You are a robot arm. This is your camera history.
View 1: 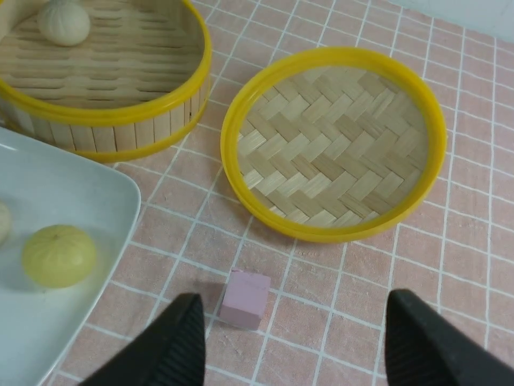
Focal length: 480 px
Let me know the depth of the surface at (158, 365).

Roughly 8.3 centimetres

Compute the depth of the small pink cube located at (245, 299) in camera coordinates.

Roughly 39.1 centimetres

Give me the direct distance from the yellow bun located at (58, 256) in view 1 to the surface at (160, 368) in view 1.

Roughly 33.3 centimetres

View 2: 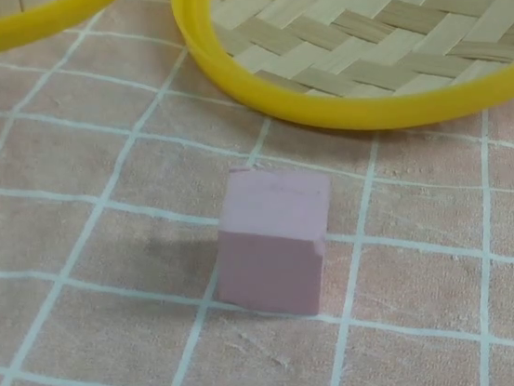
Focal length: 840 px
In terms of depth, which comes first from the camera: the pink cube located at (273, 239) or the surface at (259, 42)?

The pink cube located at (273, 239)

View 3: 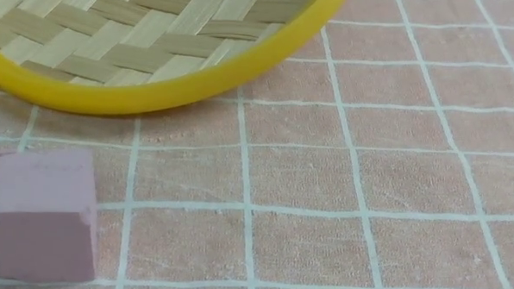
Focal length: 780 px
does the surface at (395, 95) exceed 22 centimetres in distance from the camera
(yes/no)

Yes

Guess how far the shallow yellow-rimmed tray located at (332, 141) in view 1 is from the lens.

Roughly 51.8 centimetres

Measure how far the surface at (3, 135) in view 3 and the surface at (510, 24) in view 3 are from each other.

Roughly 28.7 centimetres

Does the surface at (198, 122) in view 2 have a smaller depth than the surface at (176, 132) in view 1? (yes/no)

Yes

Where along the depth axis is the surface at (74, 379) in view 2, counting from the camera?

Roughly 26.7 centimetres

